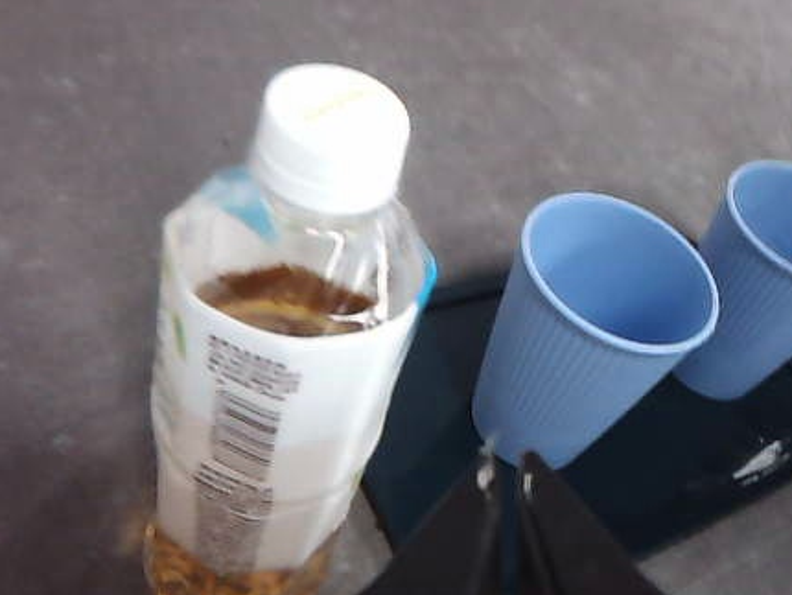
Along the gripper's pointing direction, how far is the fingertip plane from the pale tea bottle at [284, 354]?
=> Still 0.060 m.
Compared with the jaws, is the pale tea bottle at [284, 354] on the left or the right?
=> The answer is left.
